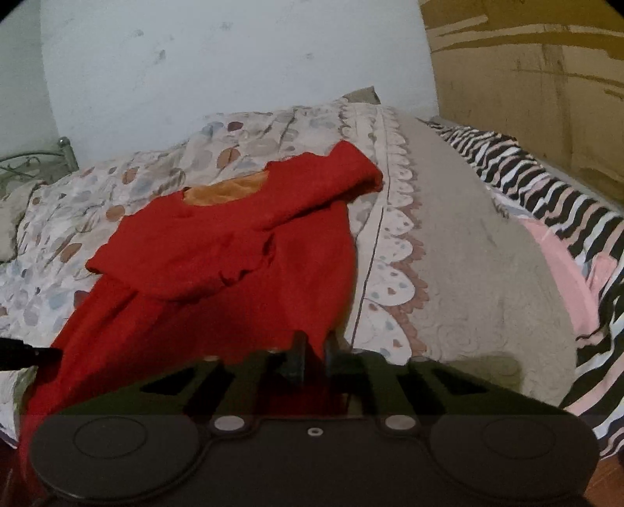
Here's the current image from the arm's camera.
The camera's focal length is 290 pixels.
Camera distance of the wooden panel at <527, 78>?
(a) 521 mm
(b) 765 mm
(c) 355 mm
a
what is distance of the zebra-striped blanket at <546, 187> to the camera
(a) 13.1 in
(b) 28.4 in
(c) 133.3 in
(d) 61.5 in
a
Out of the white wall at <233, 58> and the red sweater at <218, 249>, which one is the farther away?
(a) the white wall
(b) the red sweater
a
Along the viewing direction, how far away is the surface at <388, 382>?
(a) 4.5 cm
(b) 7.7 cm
b
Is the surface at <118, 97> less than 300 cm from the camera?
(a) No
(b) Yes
b
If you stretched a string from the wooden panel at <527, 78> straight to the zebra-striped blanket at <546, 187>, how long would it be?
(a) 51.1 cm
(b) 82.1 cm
a
